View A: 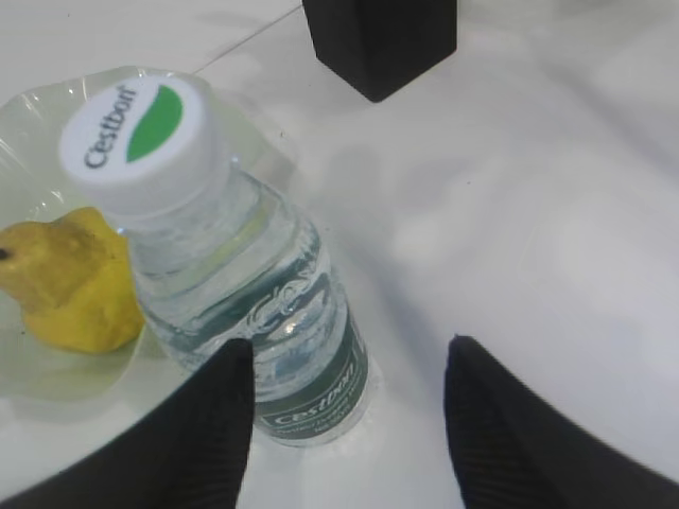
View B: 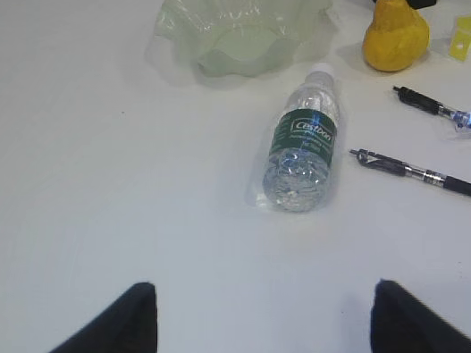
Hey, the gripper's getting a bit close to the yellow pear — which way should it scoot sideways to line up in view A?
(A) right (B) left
B

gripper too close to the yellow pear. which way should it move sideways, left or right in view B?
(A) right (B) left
B

